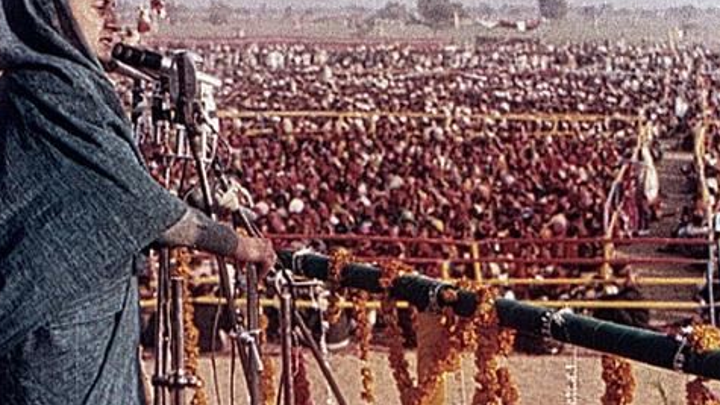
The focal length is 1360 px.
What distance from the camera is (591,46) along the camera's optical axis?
51.3 m

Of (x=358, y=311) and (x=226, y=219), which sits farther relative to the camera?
(x=358, y=311)

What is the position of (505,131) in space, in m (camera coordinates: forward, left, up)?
(29.51, -3.16, 1.55)

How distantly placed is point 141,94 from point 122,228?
51 cm

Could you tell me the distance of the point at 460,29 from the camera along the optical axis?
162 ft

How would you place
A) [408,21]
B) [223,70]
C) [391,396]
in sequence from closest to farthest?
1. [391,396]
2. [223,70]
3. [408,21]

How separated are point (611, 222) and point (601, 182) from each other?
6.17 meters

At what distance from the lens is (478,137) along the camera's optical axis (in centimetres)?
2726

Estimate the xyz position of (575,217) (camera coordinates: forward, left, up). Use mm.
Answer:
(15055, -2386, -168)

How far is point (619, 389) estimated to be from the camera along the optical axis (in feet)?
9.41

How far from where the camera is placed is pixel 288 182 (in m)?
17.9

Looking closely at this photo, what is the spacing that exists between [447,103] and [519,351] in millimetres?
27740

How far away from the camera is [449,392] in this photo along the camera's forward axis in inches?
289

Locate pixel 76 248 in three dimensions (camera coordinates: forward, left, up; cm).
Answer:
(199, 42, -7)

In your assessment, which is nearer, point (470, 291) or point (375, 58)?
point (470, 291)

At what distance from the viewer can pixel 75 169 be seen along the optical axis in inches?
78.0

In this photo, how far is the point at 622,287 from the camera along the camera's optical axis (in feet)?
34.2

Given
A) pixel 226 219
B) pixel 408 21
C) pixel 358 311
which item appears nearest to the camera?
pixel 226 219

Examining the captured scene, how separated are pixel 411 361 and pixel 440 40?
42.3 metres

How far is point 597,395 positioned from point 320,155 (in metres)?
14.7

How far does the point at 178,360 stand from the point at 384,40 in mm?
47498

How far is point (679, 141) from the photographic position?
31852 millimetres
